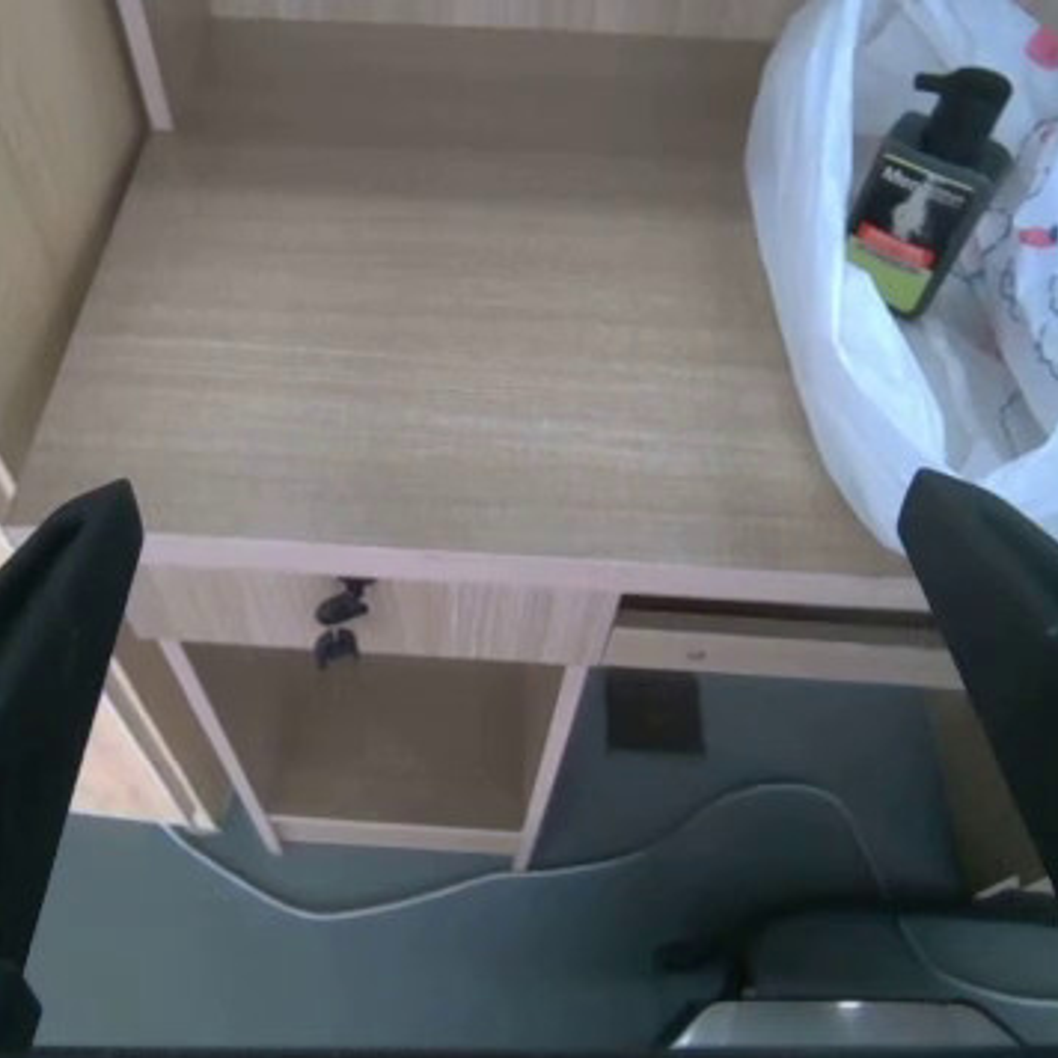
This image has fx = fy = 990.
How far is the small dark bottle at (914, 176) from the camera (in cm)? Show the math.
True span ~ 5.9 cm
Opposite edges: (878, 157), (981, 211)
Apparent span = sqrt((981 - 878)**2 + (211 - 157)**2) = 116 px
Distance = focal length * true span / apparent span = 990 * 5.9 / 116 = 50.4 cm
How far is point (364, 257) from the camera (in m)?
0.600
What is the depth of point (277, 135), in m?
0.664
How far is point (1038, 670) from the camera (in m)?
0.101
